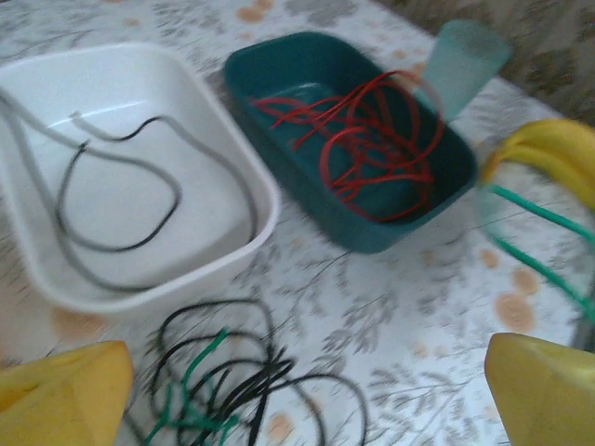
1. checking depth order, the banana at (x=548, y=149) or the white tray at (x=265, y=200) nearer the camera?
The closer one is the white tray.
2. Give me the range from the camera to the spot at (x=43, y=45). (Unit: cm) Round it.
About 40 cm.
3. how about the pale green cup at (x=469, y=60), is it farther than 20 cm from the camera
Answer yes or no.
yes
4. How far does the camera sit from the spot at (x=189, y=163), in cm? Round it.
It's about 35 cm away.
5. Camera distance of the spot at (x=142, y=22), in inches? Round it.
Somewhere near 18 in.
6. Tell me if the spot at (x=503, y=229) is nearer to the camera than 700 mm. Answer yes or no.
yes
